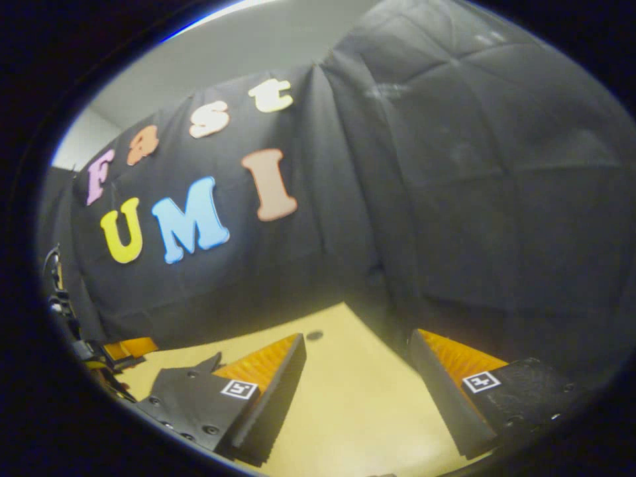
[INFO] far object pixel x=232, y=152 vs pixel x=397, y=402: pixel x=232, y=152
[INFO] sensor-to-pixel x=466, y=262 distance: 0.486 m
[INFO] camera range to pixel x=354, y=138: 0.761 m
